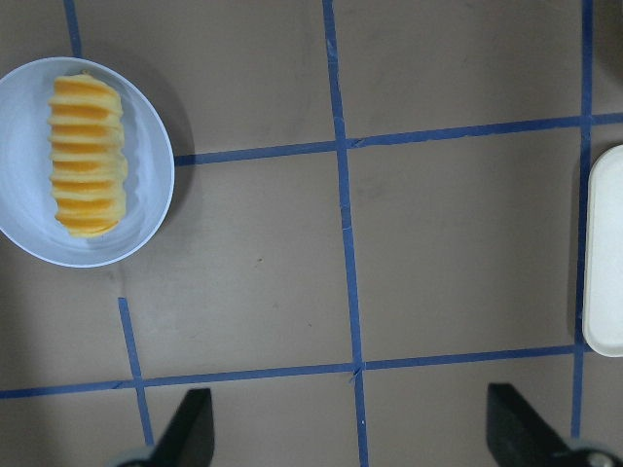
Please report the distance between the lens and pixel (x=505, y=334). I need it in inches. 19.1 inches
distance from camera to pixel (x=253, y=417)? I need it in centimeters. 51.3 centimeters
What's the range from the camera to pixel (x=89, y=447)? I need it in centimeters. 52.6 centimeters
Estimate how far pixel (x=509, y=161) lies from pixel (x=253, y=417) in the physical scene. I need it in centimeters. 38.9 centimeters
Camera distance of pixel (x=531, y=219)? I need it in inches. 18.0 inches
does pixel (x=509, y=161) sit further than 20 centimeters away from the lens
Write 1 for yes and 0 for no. 1
